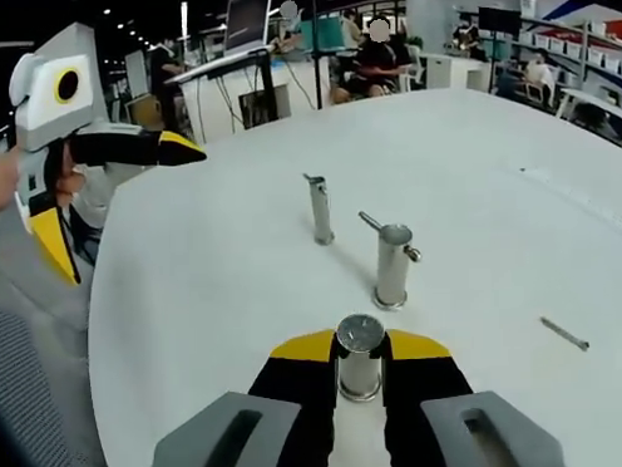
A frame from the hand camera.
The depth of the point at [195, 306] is 20.3 centimetres.
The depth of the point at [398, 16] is 398.3 centimetres.
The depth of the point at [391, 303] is 17.6 centimetres.
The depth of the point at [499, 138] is 39.3 centimetres.
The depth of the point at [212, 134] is 184.7 centimetres.
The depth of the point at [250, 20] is 55.9 centimetres.
